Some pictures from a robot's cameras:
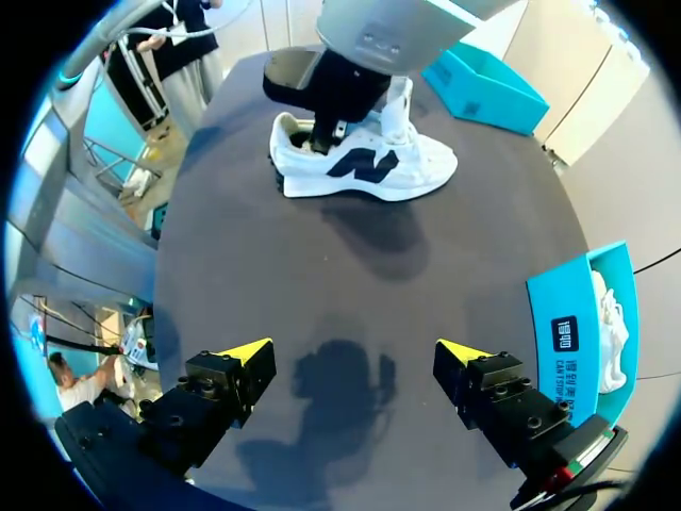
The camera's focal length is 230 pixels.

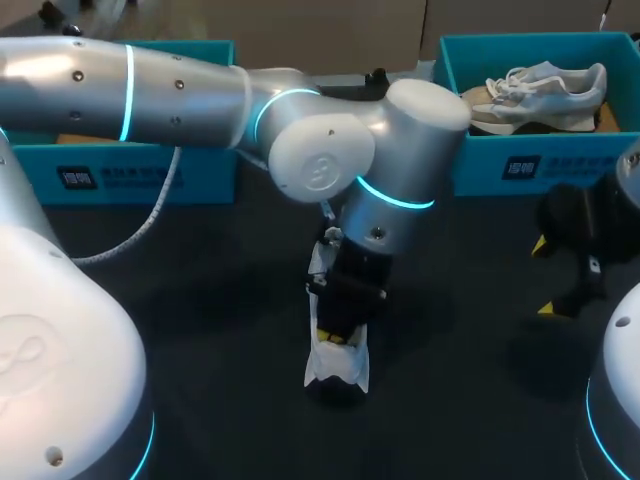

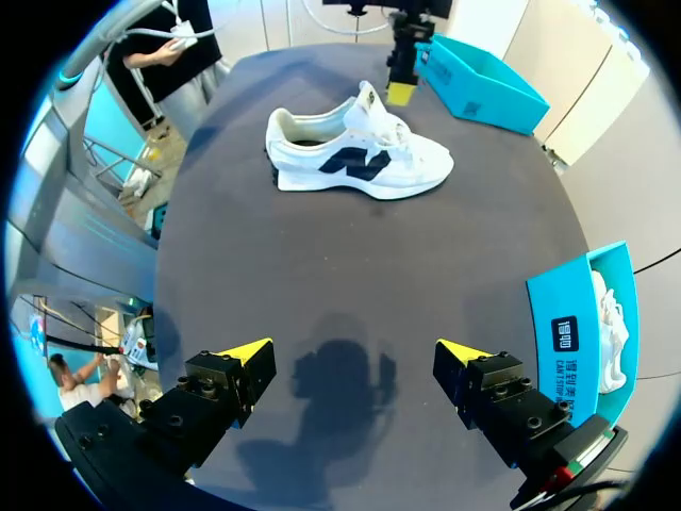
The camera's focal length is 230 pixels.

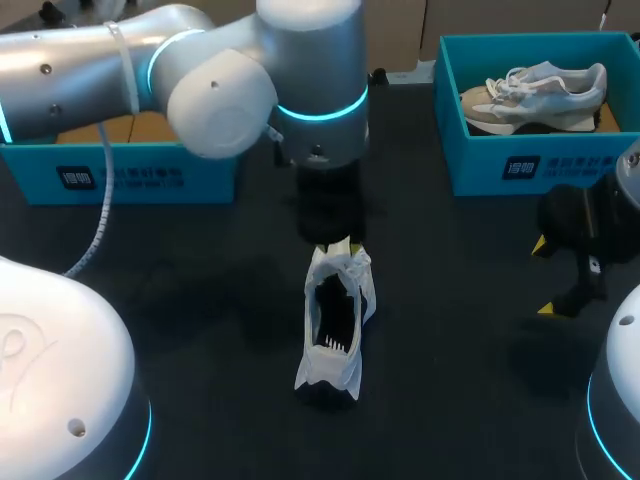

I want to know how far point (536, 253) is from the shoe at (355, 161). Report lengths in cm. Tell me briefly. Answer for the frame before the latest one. About 37.3 cm apart.
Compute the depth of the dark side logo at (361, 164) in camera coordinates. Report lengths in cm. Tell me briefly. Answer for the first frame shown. The camera is 27.7 cm from the dark side logo at (361, 164).
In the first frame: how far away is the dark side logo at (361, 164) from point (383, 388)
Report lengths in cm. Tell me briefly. Around 29.4 cm.
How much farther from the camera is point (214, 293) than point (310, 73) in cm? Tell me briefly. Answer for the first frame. About 13.9 cm further away.
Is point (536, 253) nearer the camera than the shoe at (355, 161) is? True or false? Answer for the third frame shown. False.
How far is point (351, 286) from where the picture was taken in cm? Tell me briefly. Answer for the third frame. Looks like 29.4 cm.
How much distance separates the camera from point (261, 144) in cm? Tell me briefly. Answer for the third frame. Close to 36.5 cm.
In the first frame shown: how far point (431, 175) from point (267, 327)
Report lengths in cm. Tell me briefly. Straight line: 31.7 cm.
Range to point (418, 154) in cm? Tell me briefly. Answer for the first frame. Looks like 28.1 cm.
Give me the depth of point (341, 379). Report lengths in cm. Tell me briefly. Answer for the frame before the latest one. Around 25.8 cm.
